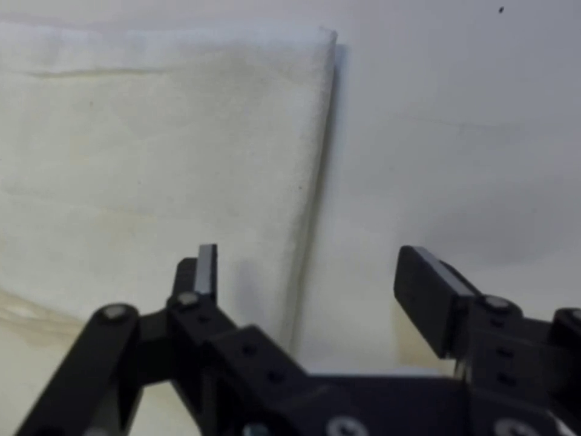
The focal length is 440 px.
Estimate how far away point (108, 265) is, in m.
0.22
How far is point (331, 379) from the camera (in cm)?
9.5
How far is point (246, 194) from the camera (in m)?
0.19
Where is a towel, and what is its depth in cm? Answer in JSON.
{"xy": [62, 153], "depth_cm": 22.6}
